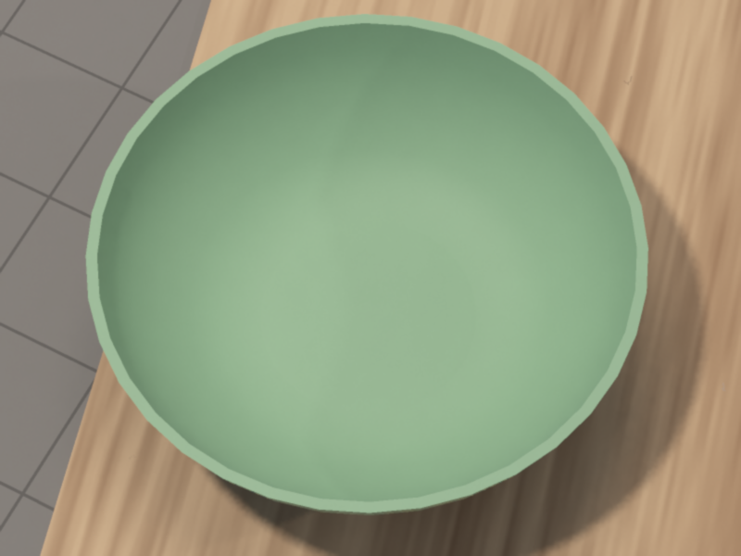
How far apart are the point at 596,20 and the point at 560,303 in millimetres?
102

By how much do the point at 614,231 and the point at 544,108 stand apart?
0.041m

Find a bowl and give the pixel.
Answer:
(367, 263)

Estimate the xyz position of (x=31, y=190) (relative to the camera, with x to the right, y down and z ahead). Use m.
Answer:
(-0.097, -0.025, 0.818)

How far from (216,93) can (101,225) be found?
0.181 feet

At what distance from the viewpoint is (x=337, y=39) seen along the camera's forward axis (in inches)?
31.30

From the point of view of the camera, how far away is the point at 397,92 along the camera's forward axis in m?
0.804

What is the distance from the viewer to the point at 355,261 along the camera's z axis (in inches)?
31.52

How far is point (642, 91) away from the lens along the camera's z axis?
2.723 ft

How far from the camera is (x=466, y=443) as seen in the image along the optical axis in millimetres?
768

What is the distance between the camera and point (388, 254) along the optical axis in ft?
2.630

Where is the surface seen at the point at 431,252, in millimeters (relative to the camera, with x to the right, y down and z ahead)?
(17, -7, 802)

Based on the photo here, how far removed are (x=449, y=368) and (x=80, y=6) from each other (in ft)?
0.535

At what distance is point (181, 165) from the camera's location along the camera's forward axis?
79.2cm

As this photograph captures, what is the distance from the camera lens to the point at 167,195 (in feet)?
2.590
